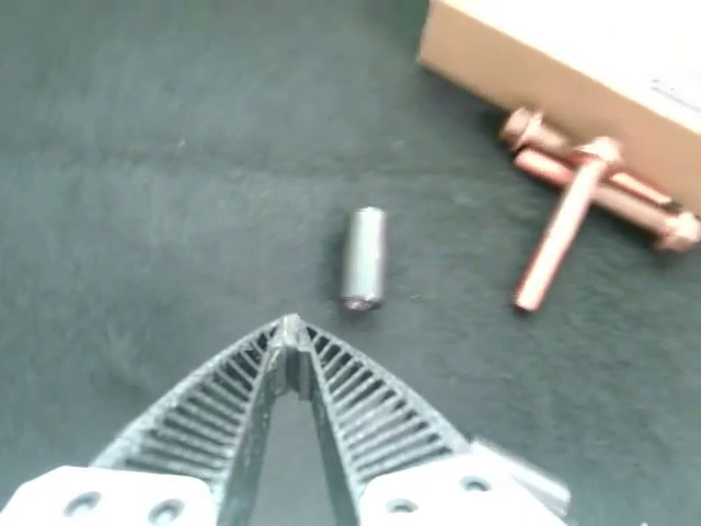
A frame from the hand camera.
The short dark sleeve at 364,258 appears at a camera distance of 0.18 m.
The estimated length of the short dark sleeve at 364,258 is 0.04 m.
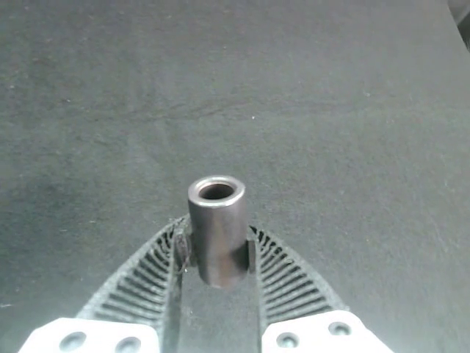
The upright sleeve at 217,220 appears at a camera distance of 0.11 m.
The estimated length of the upright sleeve at 217,220 is 0.04 m.
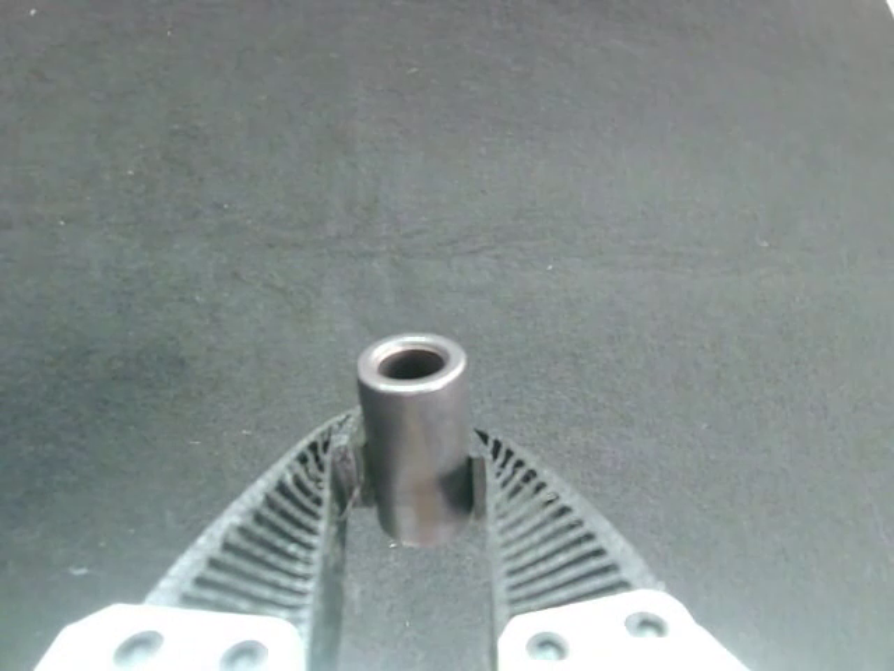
The dark metal sleeve at 412,421 appears at a camera distance of 0.11 m.
The estimated length of the dark metal sleeve at 412,421 is 0.04 m.
